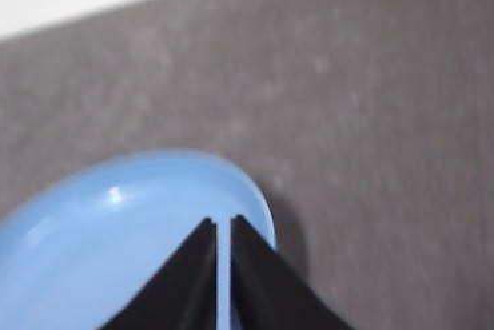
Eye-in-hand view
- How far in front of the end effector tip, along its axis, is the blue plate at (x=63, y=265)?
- The blue plate at (x=63, y=265) is 0.19 meters ahead.
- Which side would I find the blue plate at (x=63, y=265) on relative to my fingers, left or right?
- Going by the photo, left.
